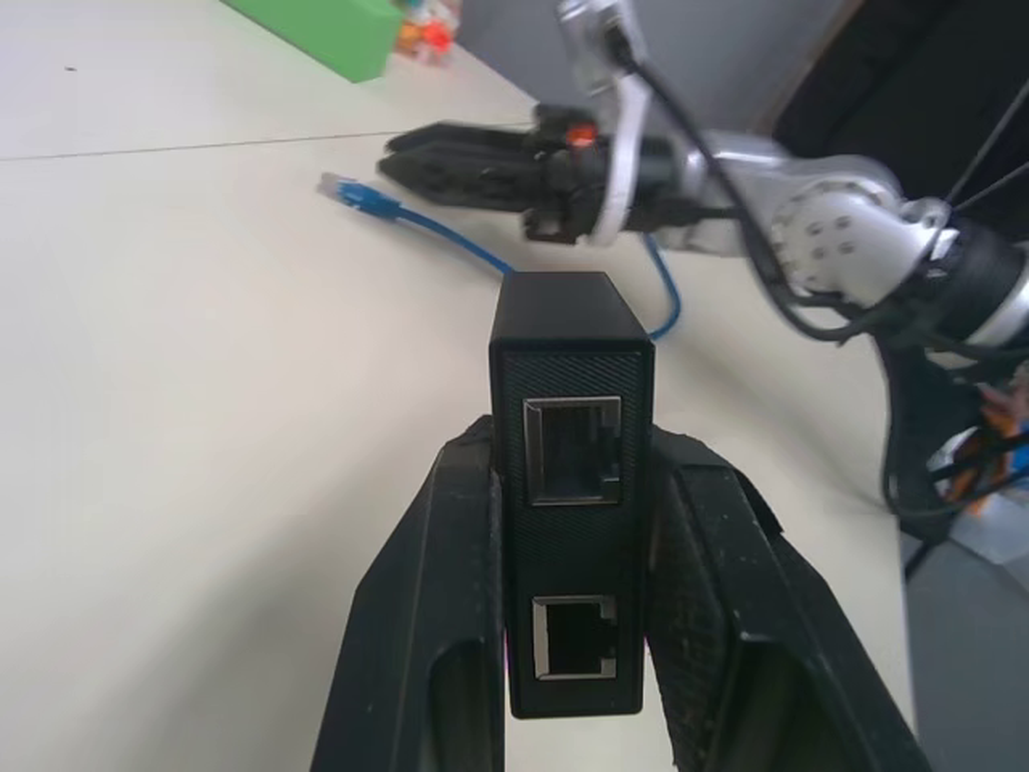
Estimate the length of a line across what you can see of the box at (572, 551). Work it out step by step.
Physical size ≈ 7.0 cm
Edge pixels: (572, 272), (572, 716)
Size in pixels = 716 - 272 = 444 px
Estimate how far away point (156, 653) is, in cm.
15.8
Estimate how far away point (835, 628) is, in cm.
6.0
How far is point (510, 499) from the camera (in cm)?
7.8
